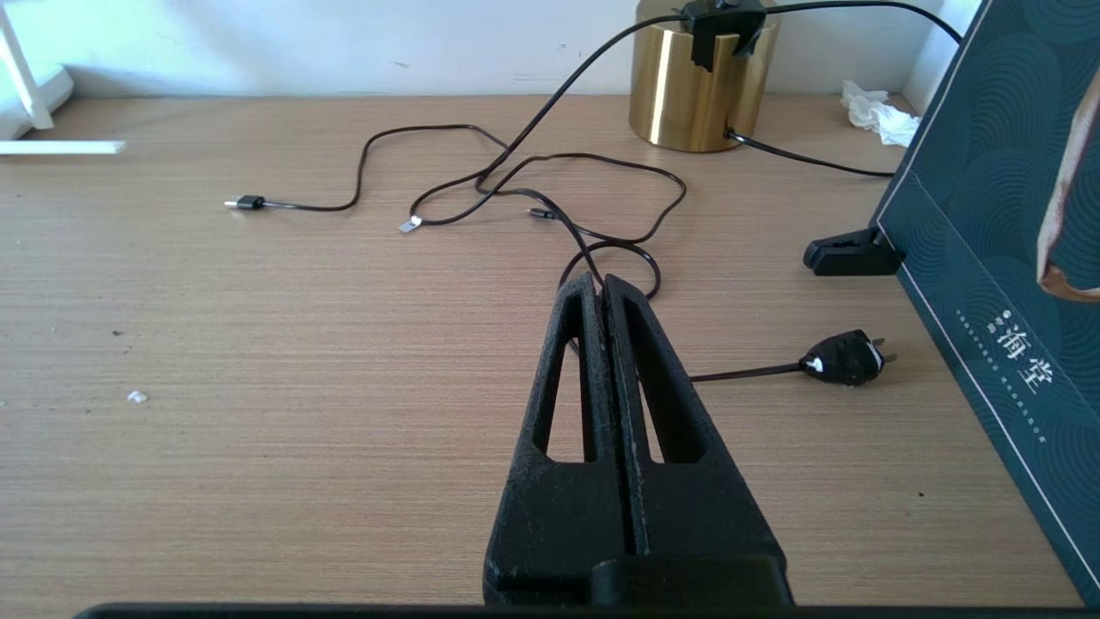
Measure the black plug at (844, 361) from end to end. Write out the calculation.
True size ~ 4.6 cm
Opposite edges: (804, 373), (879, 351)
Apparent size = sqrt((879 - 804)**2 + (373 - 351)**2) = 78 px
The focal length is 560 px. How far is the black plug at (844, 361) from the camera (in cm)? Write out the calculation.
Distance from the camera = focal length * true size / apparent size = 560 * 4.6 / 78 = 33.0 cm
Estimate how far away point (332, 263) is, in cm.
41.0
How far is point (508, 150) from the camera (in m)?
0.492
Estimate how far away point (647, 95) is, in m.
0.492
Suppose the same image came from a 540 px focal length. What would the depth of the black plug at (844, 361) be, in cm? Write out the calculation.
Distance from the camera = focal length * true size / apparent size = 540 * 4.6 / 78 = 31.8 cm
